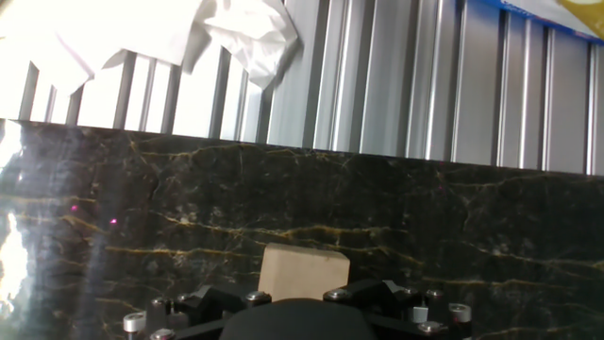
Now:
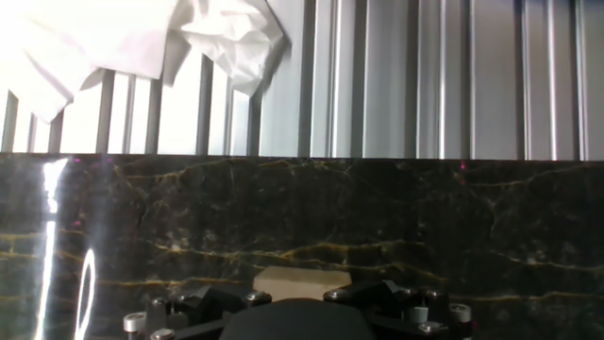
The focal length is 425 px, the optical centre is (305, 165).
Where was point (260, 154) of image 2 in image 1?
[268, 142]
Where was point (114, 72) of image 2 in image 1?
[136, 54]
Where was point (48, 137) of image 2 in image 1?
[67, 109]
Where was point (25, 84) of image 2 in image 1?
[48, 57]
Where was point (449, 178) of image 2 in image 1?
[433, 176]
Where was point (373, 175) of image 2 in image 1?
[367, 169]
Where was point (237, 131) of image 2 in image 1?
[248, 120]
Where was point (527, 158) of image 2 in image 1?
[498, 164]
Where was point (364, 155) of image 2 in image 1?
[361, 151]
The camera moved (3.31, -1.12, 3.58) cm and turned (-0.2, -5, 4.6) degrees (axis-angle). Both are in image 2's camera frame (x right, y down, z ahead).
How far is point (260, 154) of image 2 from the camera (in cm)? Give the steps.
In image 1: (268, 142)
Lens distortion: small
Without the rotation = (268, 142) rotated by (0.2, 5, -4.6) degrees = (303, 142)
Parallax in x = 303 - 260 = 43 px
Pixels from centre = 303 - 305 = -2 px
Depth = (focal length × move right - pixels from centre × move ahead) / parallax = (425 × 3.31 - (-2) × 3.58) / 43 = (1406.75 - (-7.16)) / 43 = 1413.91 / 43 = 32.9 cm
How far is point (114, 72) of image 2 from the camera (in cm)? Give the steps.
In image 1: (136, 54)
Lens distortion: small
Without the rotation = (136, 54) rotated by (0.2, 5, -4.6) degrees = (169, 68)
Parallax in x = 169 - 114 = 55 px
Pixels from centre = 169 - 305 = -136 px
Depth = (focal length × move right - pixels from centre × move ahead) / parallax = (425 × 3.31 - (-136) × 3.58) / 55 = (1406.75 - (-486.88)) / 55 = 1893.63 / 55 = 34.4 cm
